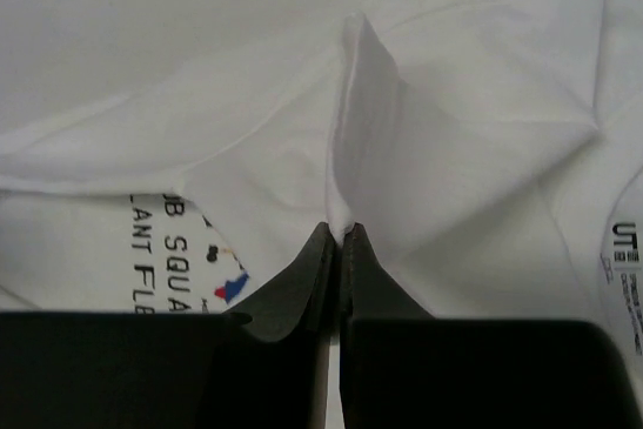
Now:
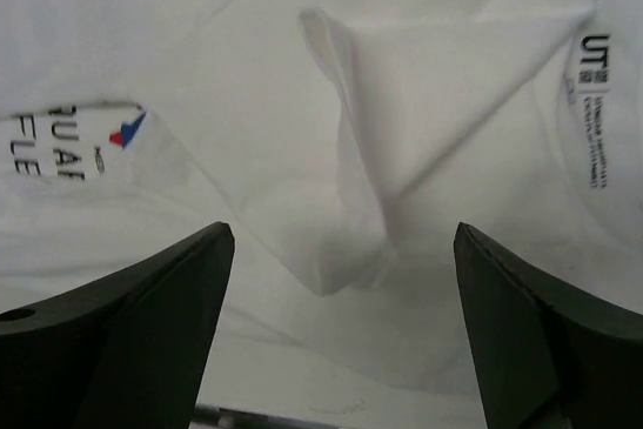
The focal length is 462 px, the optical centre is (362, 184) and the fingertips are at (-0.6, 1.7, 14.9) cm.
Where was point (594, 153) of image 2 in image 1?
[635, 323]
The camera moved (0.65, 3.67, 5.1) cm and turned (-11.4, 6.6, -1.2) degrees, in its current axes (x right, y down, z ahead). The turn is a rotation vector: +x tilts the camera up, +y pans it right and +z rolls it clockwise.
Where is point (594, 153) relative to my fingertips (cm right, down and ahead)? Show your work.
In image 1: (635, 323)
Lens distortion: small
With the camera's turn undone = (635, 323) rotated by (11.4, -6.6, 1.2) degrees = (557, 227)
Shift in y = 227 − 153 = 74 px
Pixels from centre = 227 − 184 = 43 px
Depth = (focal length × move down − pixels from centre × move ahead) / shift = (462 × 3.67 − 43 × 5.1) / 74 = (1695.54 − 219.3) / 74 = 1476.24 / 74 = 19.9 cm
Right of the camera = (x − centre x) × depth / focal length = (594 − 362) × 19.9 / 462 = 10.0 cm
Down from the camera = (y − centre y) × depth / focal length = (153 − 184) × 19.9 / 462 = -1.3 cm
Offset = (right, down, depth) − fingertips = (10.0, -1.3, 19.9) − (-0.6, 1.7, 14.9) = (10.6, -3.0, 5.0) cm
Between the fingers? no
